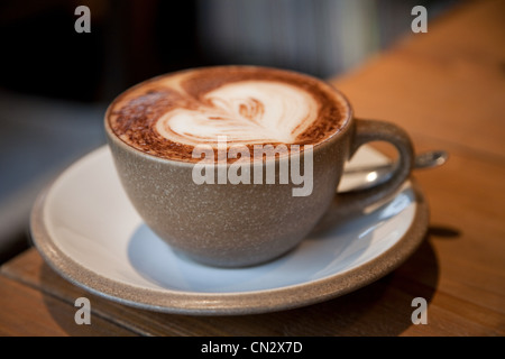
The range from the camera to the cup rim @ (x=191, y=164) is 0.336 metres.
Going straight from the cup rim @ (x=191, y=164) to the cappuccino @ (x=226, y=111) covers 0.059 metres.
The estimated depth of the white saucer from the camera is 0.369 metres.
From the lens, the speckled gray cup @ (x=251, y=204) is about 0.346 metres away.
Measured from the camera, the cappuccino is 0.389 metres away.
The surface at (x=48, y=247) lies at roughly 0.363 metres from the camera.
